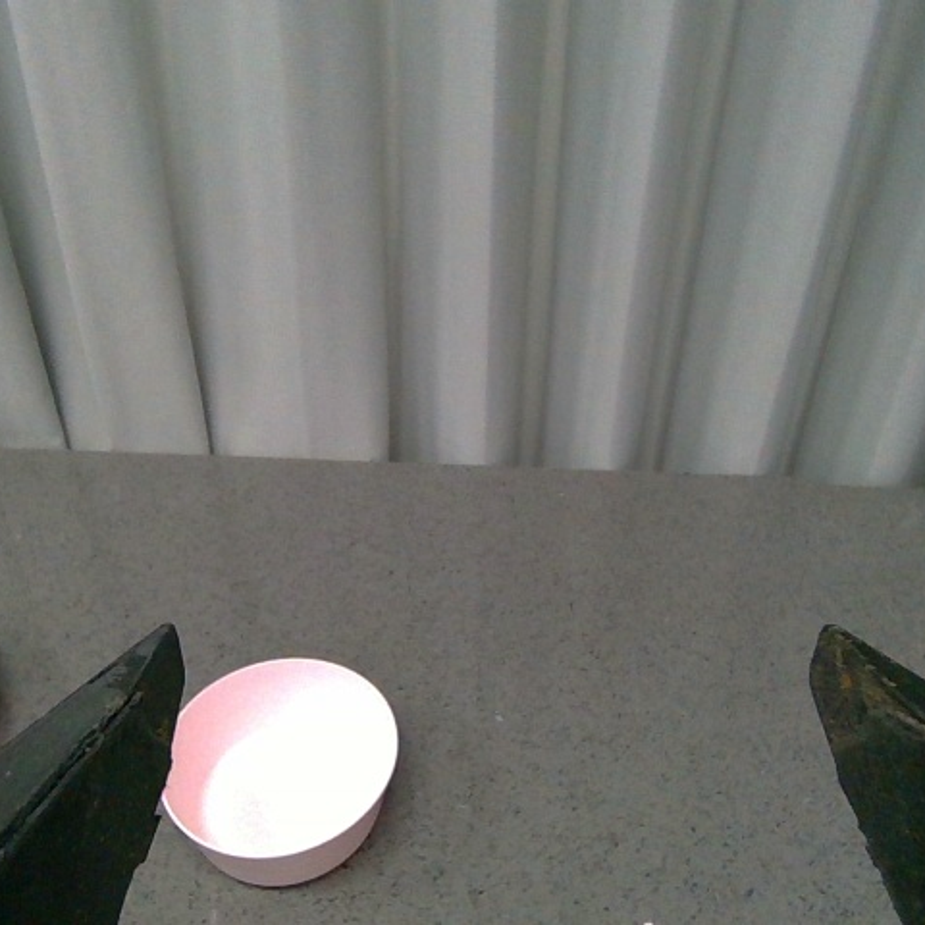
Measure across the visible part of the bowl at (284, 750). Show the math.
Physical size ≈ 12.2 cm
Opposite edges: (240, 880), (314, 659)
Apparent size = √((314 - 240)² + (880 - 659)²) = 233 px
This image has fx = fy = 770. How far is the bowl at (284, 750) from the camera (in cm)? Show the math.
Distance = focal length · physical size / apparent size = 770 · 12.2 / 233 = 40.3 cm
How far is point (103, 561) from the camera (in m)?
0.600
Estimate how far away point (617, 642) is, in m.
0.518
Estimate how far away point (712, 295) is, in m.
0.670
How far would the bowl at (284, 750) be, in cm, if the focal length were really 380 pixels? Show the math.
Distance = focal length · physical size / apparent size = 380 · 12.2 / 233 = 19.9 cm
